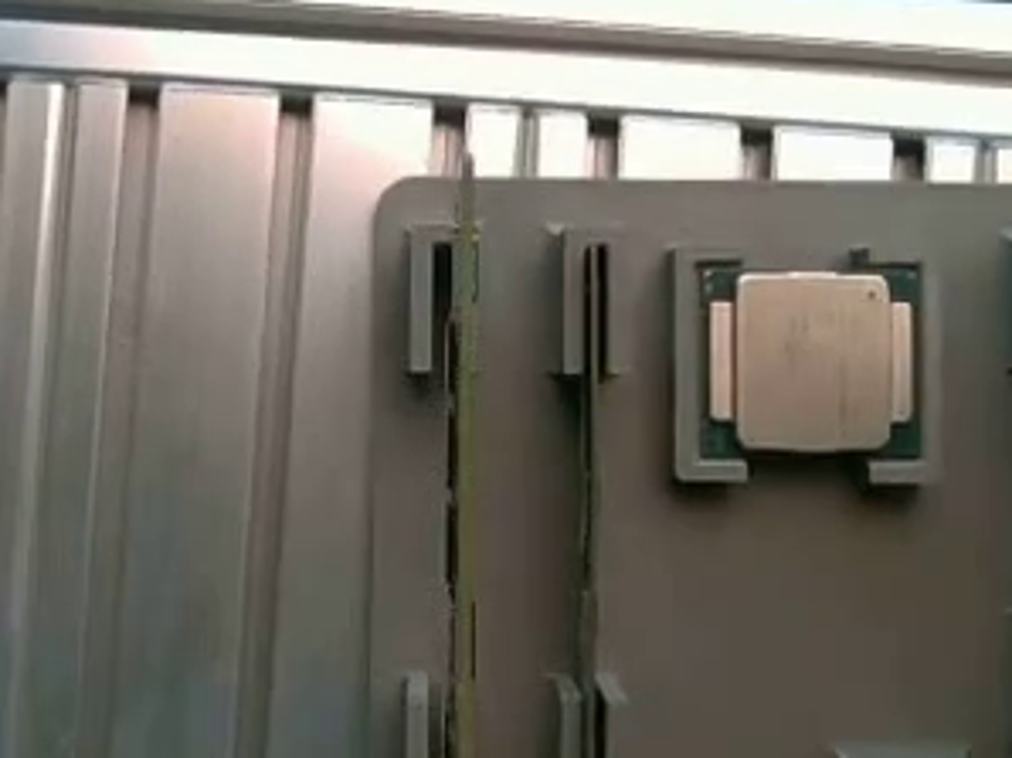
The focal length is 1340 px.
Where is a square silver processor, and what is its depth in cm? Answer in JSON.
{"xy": [820, 389], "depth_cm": 32.2}
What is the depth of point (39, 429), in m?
0.344
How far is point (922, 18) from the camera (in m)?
0.349
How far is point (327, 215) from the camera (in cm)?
34.5
